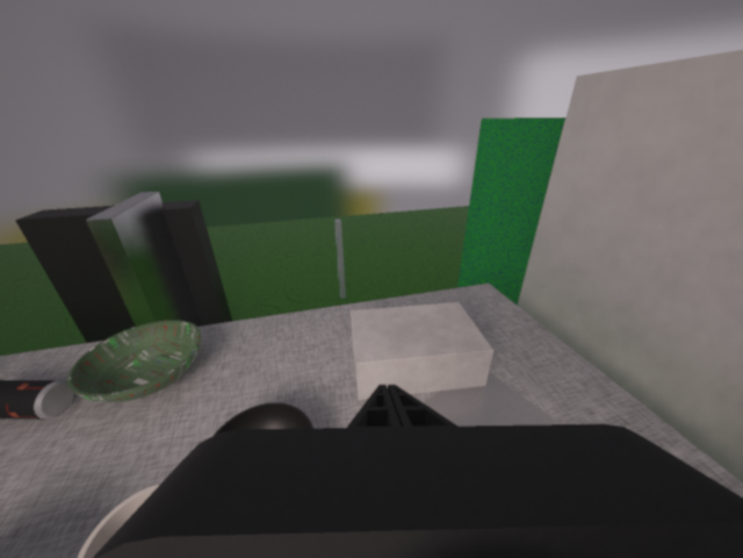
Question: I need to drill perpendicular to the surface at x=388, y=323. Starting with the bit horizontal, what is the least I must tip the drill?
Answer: 90°

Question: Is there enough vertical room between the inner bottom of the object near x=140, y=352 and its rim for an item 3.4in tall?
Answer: no

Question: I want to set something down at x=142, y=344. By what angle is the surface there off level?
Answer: 48°

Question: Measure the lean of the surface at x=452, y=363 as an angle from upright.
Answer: 0°

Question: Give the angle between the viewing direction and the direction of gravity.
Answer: 62°

